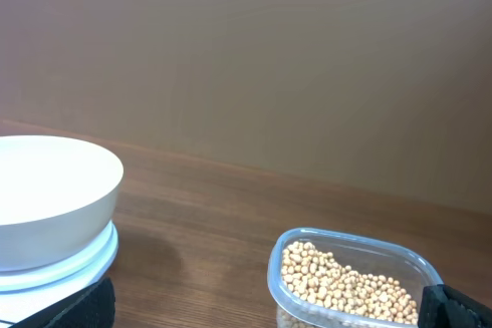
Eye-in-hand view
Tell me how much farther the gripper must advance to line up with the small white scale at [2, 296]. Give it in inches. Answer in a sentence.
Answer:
The along-axis distance from the fingertips to the small white scale at [2, 296] works out to 4.9 in.
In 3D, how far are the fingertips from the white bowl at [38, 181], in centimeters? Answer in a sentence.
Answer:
The Euclidean distance from the gripper fingertips to the white bowl at [38, 181] is 37.0 cm.
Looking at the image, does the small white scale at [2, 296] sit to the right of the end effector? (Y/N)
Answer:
N
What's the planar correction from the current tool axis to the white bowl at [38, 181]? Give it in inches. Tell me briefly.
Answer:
Go 10.3 in left and 3.1 in down.
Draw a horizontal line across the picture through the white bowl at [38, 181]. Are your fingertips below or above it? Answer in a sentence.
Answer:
The fingertips appear below the white bowl at [38, 181] in the picture.
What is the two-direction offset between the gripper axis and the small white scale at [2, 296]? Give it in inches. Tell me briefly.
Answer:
Move 8.7 in left and 4.9 in down.
